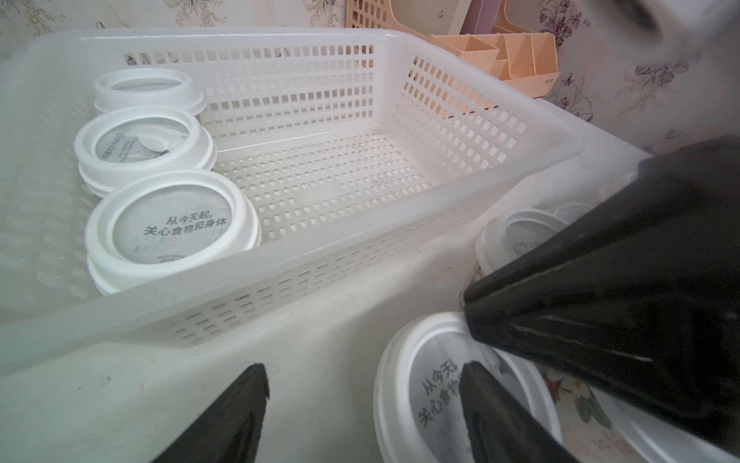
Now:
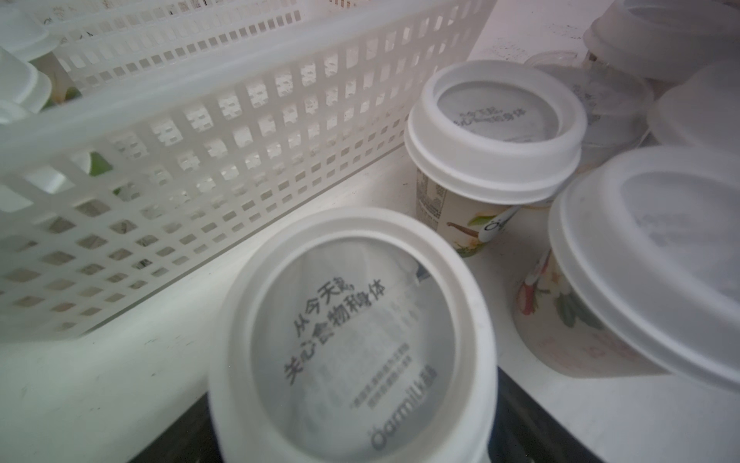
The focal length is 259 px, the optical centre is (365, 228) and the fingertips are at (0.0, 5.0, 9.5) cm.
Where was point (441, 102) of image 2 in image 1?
[506, 229]
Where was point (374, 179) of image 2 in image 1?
[425, 258]
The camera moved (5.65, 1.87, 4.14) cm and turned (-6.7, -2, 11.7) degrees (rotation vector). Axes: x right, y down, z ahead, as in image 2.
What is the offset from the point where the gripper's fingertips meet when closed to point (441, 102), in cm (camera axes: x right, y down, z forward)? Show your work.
Match in image 1: (506, 229)
Lens distortion: small
Without the rotation = (506, 229) rotated by (6.7, 2, -11.7) degrees = (514, 168)
Shift in x = 514 - 441 = 73 px
Pixels from centre = 514 - 365 = 149 px
Depth = (focal length * move right - pixels from centre * move ahead) / shift = (259 * 5.65 - 149 * 4.14) / 73 = (1463.35 - 616.86) / 73 = 846.49 / 73 = 11.6 cm
Right of the camera ≈ 3.4 cm
Down from the camera ≈ -5.2 cm
From the fingertips = (right, down, depth) - fingertips = (3.4, -5.2, 11.6) - (0.0, 5.0, 9.5) = (3.4, -10.2, 2.1) cm
Would the fingertips close on that exact spot? no
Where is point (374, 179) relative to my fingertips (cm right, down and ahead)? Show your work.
Match in image 1: (425, 258)
Lens distortion: small
Without the rotation = (425, 258) rotated by (6.7, 2, -11.7) degrees = (436, 214)
Shift in x = 436 - 374 = 62 px
Pixels from centre = 436 - 365 = 71 px
Depth = (focal length * move right - pixels from centre * move ahead) / shift = (259 * 5.65 - 71 * 4.14) / 62 = (1463.35 - 293.94) / 62 = 1169.41 / 62 = 18.9 cm
Right of the camera ≈ 0.7 cm
Down from the camera ≈ -3.3 cm
From the fingertips = (right, down, depth) - fingertips = (0.7, -3.3, 18.9) - (0.0, 5.0, 9.5) = (0.7, -8.3, 9.4) cm
Would the fingertips close on that exact spot? no
